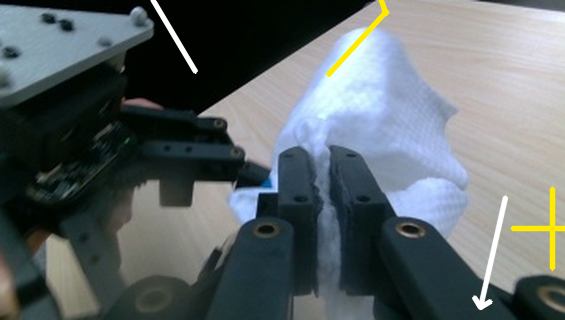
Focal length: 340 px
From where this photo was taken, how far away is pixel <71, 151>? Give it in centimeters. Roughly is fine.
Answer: About 14 centimeters.
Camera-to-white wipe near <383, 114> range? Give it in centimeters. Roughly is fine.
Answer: About 12 centimeters.
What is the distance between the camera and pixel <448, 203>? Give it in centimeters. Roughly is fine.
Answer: About 12 centimeters.
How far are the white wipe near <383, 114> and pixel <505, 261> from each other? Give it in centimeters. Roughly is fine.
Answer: About 16 centimeters.
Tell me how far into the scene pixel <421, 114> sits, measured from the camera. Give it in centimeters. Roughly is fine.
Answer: About 14 centimeters.
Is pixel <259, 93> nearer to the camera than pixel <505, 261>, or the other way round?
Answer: Pixel <505, 261>.
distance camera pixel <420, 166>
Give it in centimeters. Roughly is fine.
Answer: About 13 centimeters.
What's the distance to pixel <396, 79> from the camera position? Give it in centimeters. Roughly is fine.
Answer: About 13 centimeters.
